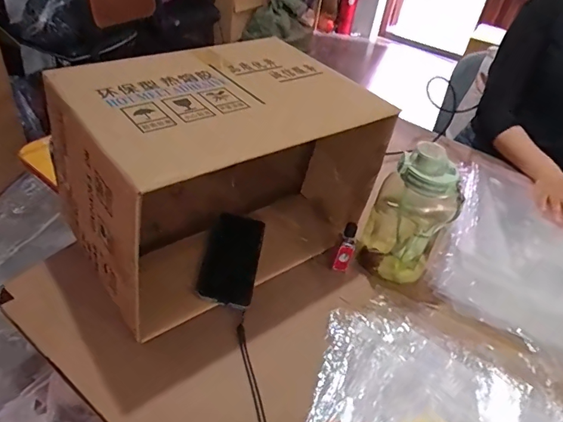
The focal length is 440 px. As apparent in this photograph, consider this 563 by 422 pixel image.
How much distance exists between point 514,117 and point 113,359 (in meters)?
1.033

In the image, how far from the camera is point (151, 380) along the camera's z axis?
1.677 feet

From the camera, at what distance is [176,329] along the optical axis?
1.875 feet

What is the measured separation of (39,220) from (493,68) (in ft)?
5.593

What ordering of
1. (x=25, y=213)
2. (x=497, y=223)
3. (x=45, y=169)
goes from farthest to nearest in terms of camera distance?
1. (x=25, y=213)
2. (x=45, y=169)
3. (x=497, y=223)

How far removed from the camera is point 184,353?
1.778 feet

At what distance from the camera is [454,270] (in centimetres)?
71.8

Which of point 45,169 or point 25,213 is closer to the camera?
point 45,169

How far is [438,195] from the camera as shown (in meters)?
0.605

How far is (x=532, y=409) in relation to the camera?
55.7cm

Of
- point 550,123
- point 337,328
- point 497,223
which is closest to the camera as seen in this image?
point 337,328

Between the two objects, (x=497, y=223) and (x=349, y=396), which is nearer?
(x=349, y=396)

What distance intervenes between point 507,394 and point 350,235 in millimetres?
277

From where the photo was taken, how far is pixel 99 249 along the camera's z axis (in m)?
0.556

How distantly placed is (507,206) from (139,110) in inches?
27.71

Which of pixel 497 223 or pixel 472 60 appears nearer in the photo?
pixel 497 223

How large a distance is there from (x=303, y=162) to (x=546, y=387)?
0.456 metres

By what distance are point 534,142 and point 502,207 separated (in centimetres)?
28.7

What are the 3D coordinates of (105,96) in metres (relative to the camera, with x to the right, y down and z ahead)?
(-0.212, -0.137, 0.517)

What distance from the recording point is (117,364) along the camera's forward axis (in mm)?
526

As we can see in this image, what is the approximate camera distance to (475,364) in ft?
1.949

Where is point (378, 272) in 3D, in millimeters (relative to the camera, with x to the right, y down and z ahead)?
(151, 97, 705)

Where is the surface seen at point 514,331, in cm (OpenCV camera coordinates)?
(32.2, 16.8, 63.9)
